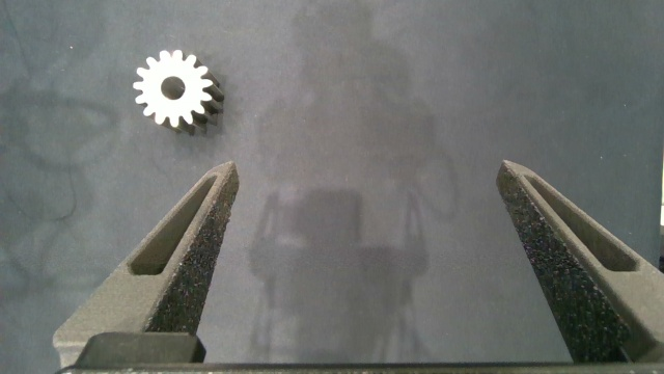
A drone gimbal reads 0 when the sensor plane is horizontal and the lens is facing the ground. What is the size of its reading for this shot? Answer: 4°
